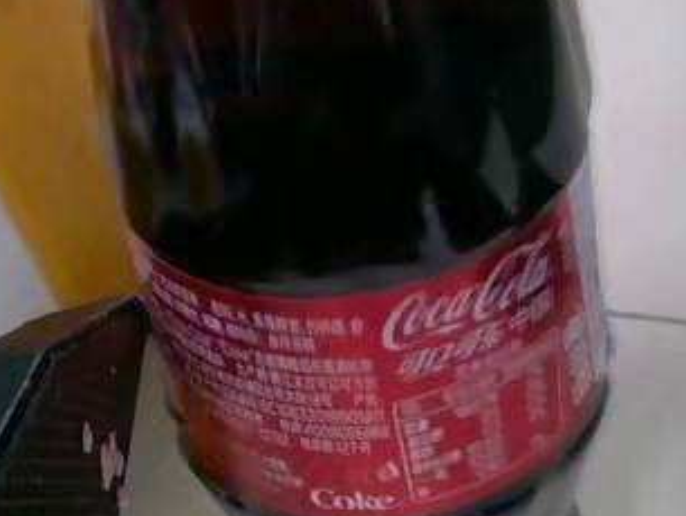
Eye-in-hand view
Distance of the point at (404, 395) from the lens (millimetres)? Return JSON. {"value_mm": 85}
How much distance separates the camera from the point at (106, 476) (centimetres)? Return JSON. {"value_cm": 8.2}
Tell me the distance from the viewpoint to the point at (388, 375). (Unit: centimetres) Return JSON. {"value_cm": 8.4}
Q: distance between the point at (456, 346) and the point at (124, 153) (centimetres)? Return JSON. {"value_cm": 3.8}
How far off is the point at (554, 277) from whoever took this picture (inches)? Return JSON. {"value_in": 3.5}
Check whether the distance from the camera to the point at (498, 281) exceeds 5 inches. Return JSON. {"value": false}
